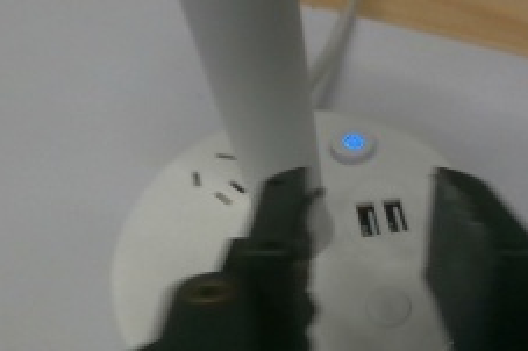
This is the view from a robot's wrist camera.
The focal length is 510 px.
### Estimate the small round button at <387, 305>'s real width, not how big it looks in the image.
12 mm.

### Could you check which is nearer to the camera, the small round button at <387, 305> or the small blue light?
The small round button.

